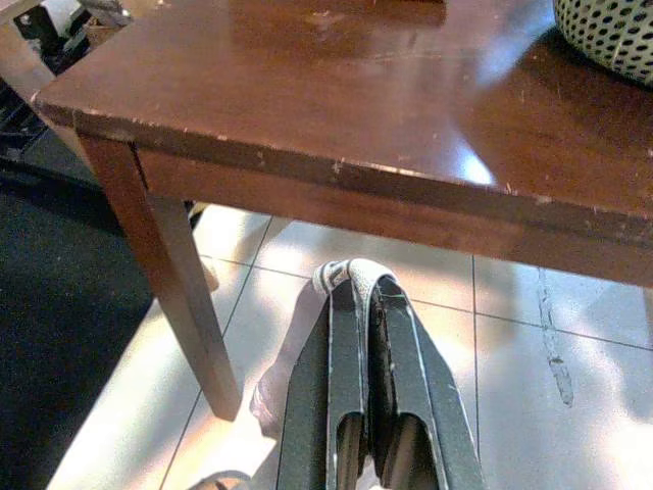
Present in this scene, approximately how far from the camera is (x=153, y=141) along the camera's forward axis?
0.968 ft

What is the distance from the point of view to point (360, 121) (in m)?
0.296

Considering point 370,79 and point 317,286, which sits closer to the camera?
point 317,286

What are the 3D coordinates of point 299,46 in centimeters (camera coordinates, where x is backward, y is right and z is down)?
(-37.0, -2.8, -17.6)

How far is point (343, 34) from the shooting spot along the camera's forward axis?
39.5 cm

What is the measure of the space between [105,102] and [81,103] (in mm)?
16

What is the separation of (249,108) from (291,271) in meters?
0.852

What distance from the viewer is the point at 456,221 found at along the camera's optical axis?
29.2 centimetres

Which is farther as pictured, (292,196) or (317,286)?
(292,196)

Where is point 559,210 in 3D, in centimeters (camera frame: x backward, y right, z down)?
(-26.3, 14.6, -2.0)

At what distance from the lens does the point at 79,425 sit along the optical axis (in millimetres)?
818

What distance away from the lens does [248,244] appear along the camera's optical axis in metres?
1.186

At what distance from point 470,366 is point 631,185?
76.4 cm

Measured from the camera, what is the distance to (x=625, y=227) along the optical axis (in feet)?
0.856

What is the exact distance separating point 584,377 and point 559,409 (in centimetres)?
11.9

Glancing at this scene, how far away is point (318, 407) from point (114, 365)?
0.996 m

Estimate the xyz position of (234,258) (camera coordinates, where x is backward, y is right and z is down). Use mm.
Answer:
(-1144, -266, 44)

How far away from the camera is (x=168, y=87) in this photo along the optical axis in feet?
1.022

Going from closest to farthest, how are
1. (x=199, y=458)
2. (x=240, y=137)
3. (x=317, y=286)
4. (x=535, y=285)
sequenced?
(x=317, y=286) < (x=240, y=137) < (x=199, y=458) < (x=535, y=285)

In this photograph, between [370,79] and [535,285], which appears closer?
[370,79]

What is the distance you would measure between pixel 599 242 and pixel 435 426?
0.269 metres

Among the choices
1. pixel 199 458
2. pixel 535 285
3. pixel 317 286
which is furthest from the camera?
pixel 535 285

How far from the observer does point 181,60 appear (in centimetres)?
34.1
